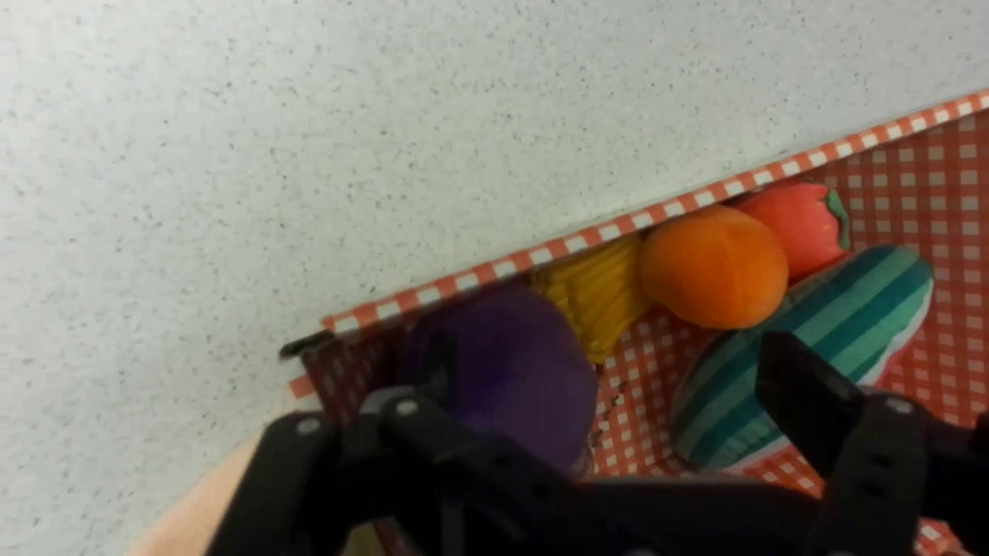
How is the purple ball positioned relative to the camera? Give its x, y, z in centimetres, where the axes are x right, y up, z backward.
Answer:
(0.9, -3.4, -18.0)
